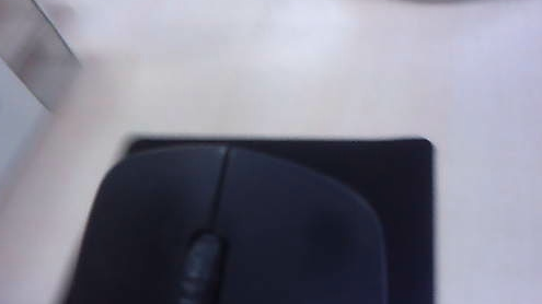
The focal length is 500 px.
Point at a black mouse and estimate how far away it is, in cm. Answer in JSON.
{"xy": [228, 292], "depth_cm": 7.4}
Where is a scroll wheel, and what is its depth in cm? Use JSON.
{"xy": [199, 281], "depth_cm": 7.3}
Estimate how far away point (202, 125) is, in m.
0.361
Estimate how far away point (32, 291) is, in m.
0.310
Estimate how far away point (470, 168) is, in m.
0.293
